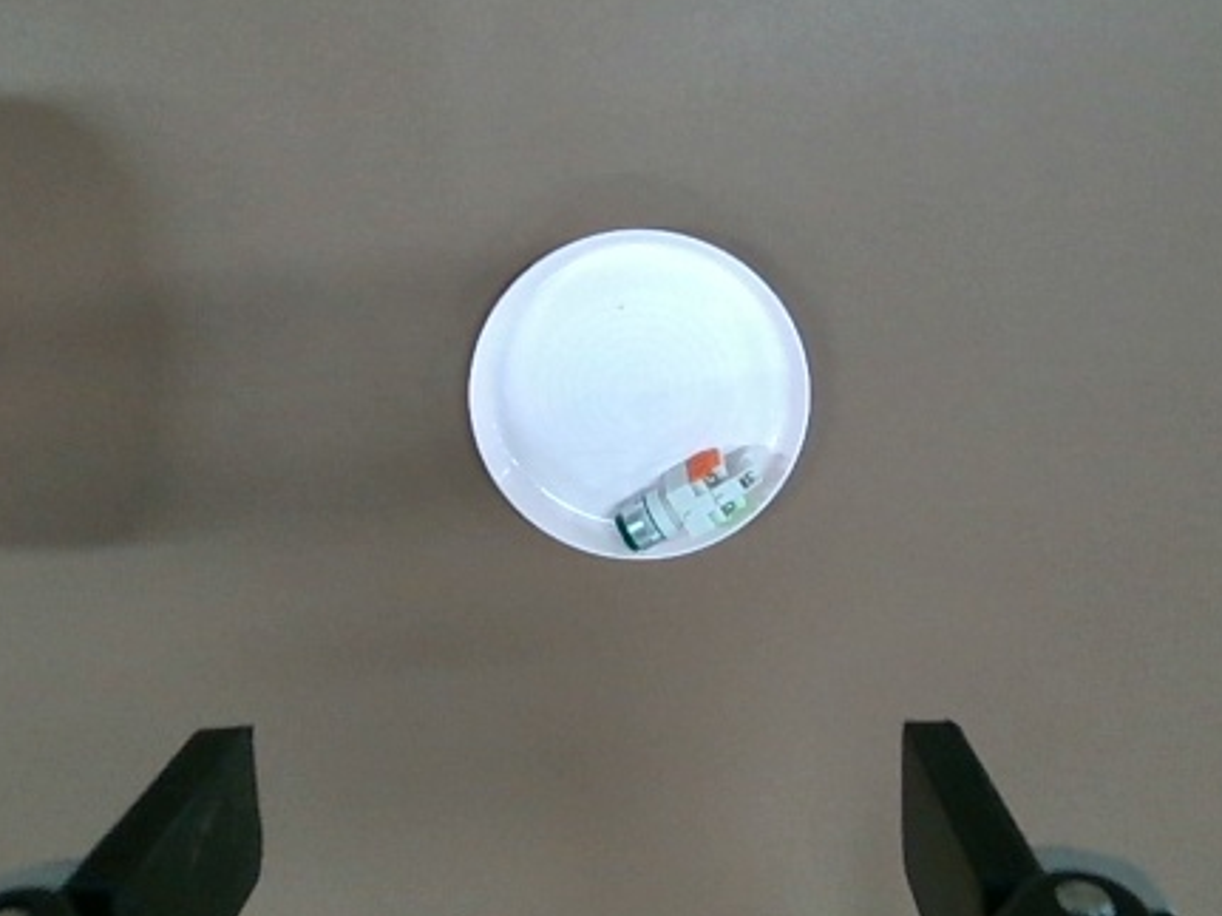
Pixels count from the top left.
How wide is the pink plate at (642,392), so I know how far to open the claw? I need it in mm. 186 millimetres.
